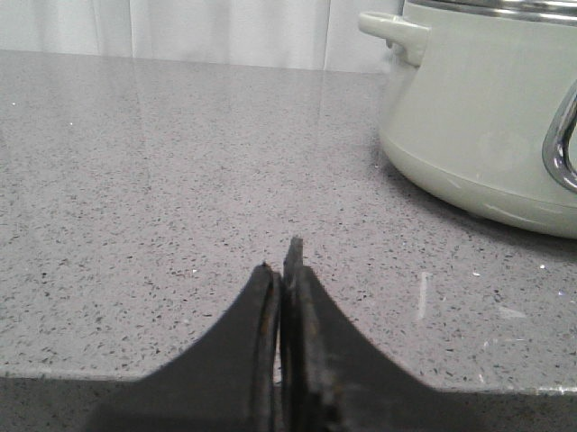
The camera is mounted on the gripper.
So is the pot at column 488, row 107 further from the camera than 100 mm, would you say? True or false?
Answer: True.
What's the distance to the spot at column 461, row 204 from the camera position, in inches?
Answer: The camera sees the spot at column 461, row 204 at a depth of 11.7 in.
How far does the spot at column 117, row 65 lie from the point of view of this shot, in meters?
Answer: The camera sees the spot at column 117, row 65 at a depth of 0.703 m.
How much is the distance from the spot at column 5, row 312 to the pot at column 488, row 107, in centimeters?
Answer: The distance separating the spot at column 5, row 312 and the pot at column 488, row 107 is roughly 27.7 cm.
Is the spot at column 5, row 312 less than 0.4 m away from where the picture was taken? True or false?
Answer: True.
